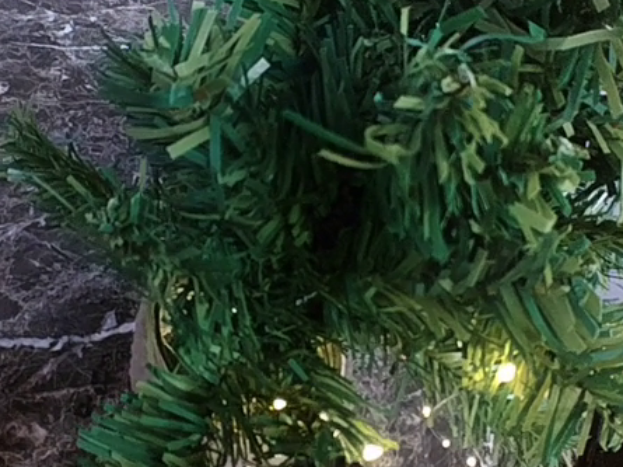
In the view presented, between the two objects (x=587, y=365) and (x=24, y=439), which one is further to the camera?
(x=24, y=439)

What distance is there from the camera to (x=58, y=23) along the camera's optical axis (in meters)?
0.361

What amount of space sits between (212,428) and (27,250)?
0.196 meters

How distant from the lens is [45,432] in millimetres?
190

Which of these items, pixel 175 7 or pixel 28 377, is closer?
pixel 28 377

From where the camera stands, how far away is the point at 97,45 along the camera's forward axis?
0.371 metres

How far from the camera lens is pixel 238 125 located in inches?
3.64

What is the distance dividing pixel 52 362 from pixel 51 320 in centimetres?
2.4

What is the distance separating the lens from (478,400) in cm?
12.0

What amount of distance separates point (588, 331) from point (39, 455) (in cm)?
22.3

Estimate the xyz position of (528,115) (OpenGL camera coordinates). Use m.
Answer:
(0.036, 0.020, -0.073)

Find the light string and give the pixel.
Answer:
(370,452)

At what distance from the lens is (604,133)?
9.2cm

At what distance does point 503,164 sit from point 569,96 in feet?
0.070

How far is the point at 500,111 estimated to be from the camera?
2.92 inches

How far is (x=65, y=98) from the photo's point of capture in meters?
0.318

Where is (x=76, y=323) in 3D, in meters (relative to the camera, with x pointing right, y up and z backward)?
(-0.126, -0.048, -0.233)
